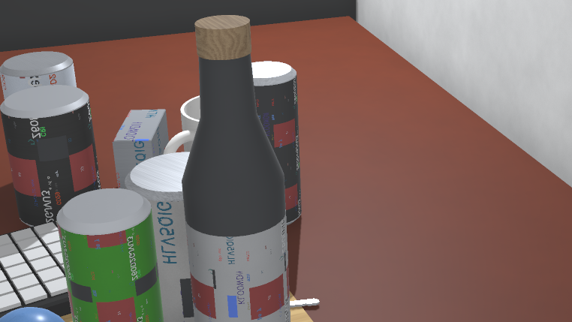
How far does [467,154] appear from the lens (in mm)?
892

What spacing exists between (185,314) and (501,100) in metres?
0.50

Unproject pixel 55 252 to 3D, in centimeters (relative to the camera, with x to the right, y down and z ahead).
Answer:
(-18.0, 7.2, 70.2)

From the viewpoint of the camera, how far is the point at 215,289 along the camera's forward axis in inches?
20.63

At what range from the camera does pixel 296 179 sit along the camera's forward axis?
75.6cm

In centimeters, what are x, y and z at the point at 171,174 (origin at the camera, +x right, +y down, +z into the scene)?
(-7.7, 0.9, 60.2)

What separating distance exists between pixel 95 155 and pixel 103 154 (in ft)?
0.48

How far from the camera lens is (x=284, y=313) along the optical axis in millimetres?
547

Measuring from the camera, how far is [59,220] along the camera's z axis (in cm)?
49.8

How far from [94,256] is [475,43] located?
2.100ft

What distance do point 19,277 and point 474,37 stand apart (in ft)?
1.91

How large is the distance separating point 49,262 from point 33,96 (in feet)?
0.52

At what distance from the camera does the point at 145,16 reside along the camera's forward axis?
1332 millimetres

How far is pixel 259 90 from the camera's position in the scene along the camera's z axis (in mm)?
711

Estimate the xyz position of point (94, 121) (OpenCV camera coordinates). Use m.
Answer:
(-0.217, -0.044, 1.019)

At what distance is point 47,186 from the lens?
0.76 metres

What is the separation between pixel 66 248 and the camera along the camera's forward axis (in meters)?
0.50
